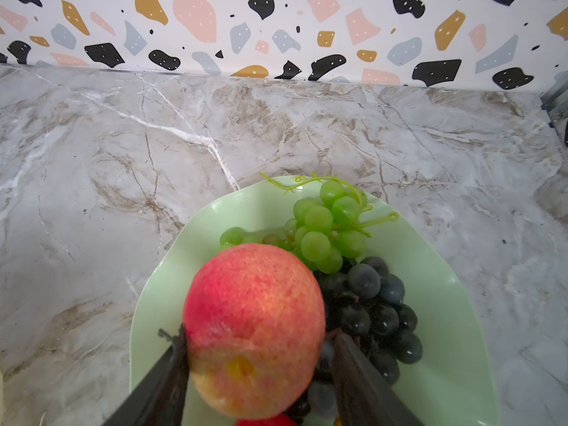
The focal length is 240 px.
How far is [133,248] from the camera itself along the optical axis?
233 millimetres

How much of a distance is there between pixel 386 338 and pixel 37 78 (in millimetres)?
542

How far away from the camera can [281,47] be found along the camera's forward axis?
332mm

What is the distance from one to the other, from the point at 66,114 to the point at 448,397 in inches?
19.25

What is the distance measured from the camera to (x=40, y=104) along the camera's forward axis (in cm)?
30.9

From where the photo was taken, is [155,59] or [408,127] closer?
[408,127]

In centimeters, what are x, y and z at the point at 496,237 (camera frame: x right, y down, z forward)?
(20.7, 2.3, 25.7)

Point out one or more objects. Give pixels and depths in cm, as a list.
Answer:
- pale green dish (443, 313): 17.5 cm
- red-yellow fruit (251, 313): 8.3 cm

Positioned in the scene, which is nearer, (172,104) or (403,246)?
(403,246)

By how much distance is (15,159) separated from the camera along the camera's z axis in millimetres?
270

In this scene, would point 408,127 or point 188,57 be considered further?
point 188,57

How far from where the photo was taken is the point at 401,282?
0.557ft

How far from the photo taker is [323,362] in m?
0.134

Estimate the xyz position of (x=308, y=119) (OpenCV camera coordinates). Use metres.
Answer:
(0.029, -0.112, 0.312)

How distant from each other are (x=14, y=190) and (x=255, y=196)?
0.989 feet

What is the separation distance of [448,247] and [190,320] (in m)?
0.254

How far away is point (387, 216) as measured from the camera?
0.184 m

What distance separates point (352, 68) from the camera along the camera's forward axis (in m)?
0.351
